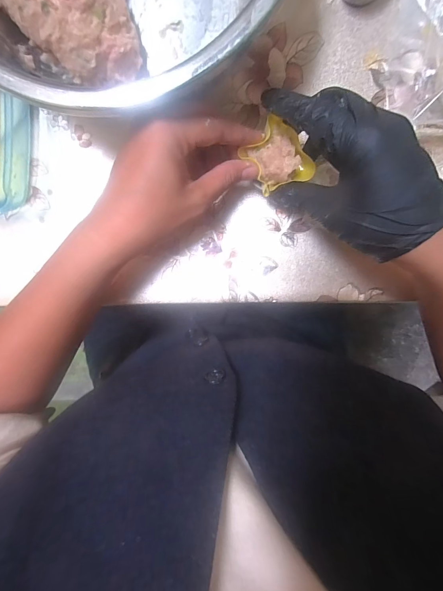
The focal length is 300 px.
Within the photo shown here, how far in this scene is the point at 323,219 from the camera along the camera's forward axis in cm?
21.8

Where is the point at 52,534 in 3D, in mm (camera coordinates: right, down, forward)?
(-76, 107, 132)

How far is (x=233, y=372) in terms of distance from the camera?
0.21 meters

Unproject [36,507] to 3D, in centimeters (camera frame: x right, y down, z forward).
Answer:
(-8.9, 10.1, 14.0)

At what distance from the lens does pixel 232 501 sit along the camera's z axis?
15.4 cm

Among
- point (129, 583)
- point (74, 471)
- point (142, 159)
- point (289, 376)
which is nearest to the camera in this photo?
point (129, 583)

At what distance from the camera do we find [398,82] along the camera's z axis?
0.26 m

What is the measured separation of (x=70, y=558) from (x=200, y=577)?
5.6 centimetres

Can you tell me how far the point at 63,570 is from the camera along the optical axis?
12.3 cm

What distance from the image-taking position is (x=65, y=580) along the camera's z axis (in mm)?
120

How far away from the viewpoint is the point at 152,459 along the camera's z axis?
6.21 inches

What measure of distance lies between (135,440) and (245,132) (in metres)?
0.22

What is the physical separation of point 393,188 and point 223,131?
0.12 metres

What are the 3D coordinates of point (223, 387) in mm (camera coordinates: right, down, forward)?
(1, 60, 194)

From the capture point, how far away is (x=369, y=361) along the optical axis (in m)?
1.06

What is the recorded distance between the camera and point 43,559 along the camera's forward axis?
4.92 inches

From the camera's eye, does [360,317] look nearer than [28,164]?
No

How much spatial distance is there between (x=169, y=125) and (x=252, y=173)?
80 mm

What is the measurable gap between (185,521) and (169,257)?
0.21 m

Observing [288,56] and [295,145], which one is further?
[288,56]

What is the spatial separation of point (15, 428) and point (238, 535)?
18.5 centimetres

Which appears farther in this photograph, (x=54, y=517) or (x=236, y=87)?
(x=236, y=87)

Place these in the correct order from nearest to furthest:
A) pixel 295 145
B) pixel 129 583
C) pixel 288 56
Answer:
pixel 129 583, pixel 295 145, pixel 288 56
